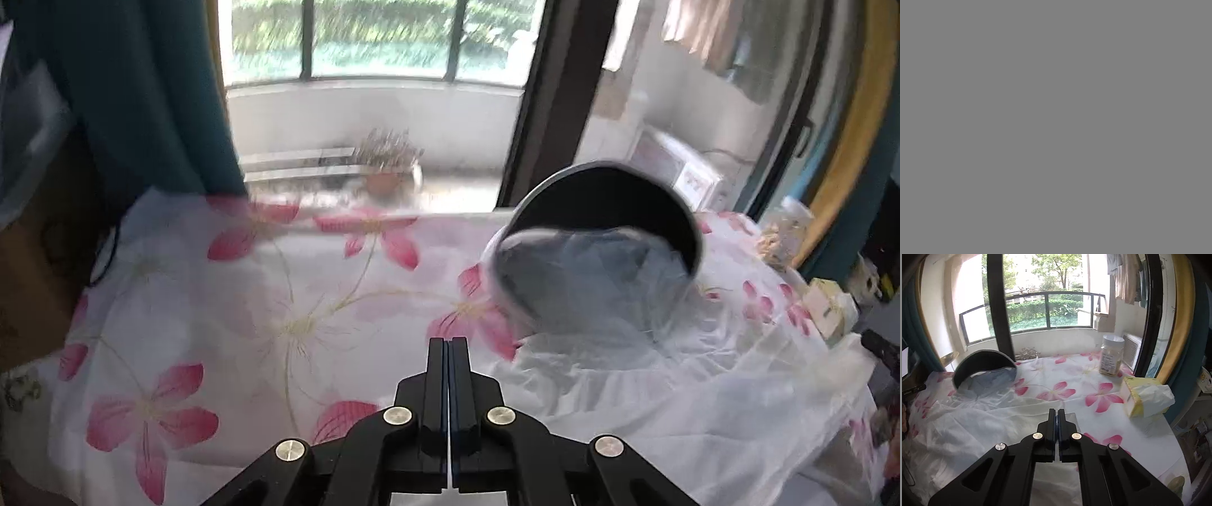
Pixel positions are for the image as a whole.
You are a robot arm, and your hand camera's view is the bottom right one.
the railing near (1047, 310) depth value (centimeters) = 163.9
the spot at pixel (1110, 373) depth value (centimeters) = 33.2
the white lid near (1113, 340) depth value (centimeters) = 28.4
the yellow tissue pack near (1146, 397) depth value (centimeters) = 18.9
the hood near (985, 362) depth value (centimeters) = 36.2
the spot at pixel (968, 418) depth value (centimeters) = 21.7
